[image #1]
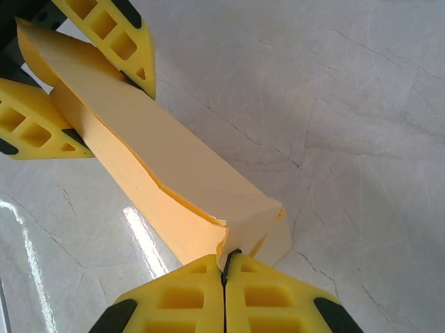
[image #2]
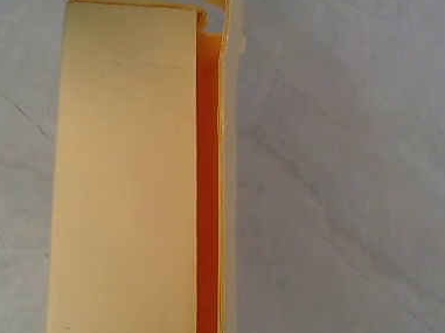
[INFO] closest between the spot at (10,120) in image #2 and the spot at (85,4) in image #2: the spot at (85,4) in image #2
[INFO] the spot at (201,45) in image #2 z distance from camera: 13.6 cm
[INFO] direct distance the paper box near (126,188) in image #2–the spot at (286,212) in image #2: 14.9 cm
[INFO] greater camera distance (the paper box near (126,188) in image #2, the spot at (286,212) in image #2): the spot at (286,212) in image #2
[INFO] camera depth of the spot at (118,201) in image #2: 11.9 cm
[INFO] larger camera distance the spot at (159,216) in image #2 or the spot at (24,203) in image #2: the spot at (24,203) in image #2
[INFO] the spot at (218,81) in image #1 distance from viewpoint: 25.4 cm
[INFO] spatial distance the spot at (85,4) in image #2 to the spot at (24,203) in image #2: 12.4 cm
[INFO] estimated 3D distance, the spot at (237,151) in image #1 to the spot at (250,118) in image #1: 3.0 cm
